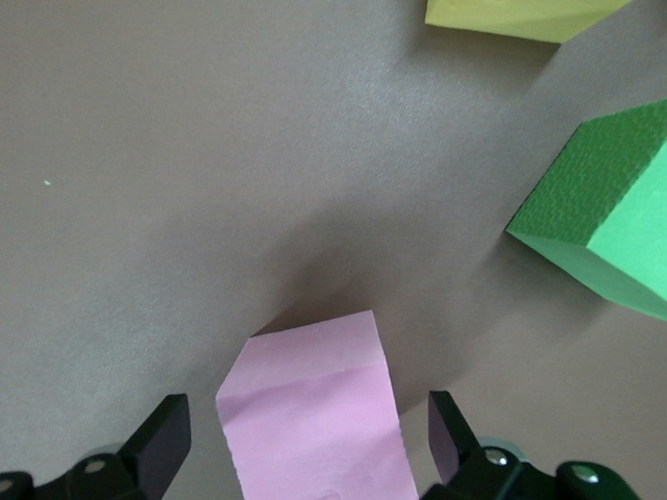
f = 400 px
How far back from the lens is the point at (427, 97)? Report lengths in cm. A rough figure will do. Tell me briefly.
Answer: 18 centimeters or so.
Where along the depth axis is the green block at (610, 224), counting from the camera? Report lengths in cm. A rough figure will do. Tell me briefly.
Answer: Maybe 13 centimeters.
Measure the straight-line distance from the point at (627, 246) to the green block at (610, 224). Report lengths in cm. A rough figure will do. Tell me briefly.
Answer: That's roughly 1 centimeter.
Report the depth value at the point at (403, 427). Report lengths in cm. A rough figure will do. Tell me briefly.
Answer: Approximately 20 centimeters.
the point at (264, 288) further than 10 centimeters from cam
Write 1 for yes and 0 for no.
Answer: 1
